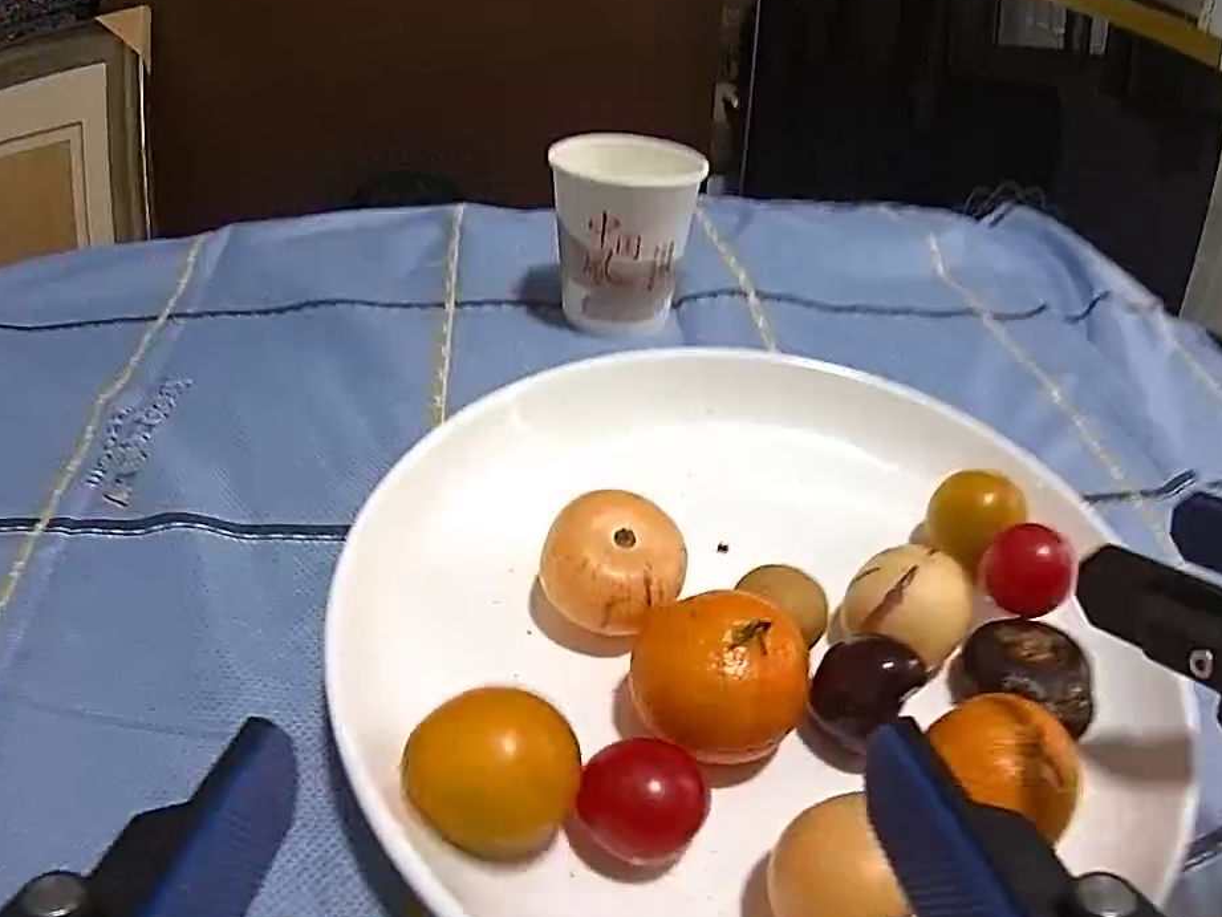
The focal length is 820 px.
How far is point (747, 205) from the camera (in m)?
0.508
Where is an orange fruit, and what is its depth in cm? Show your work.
Location: (719, 668)
Edges: (629, 677), (807, 677)
Apparent span = 807 − 629 = 178 px
True span ≈ 4.4 cm
Distance from the camera = focal length × true span / apparent span = 820 × 4.4 / 178 = 20.3 cm
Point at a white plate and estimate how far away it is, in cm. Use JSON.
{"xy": [771, 458], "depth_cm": 29.6}
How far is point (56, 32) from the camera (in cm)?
84.4
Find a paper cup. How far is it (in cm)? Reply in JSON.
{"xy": [624, 194], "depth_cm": 32.7}
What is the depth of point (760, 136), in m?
1.074
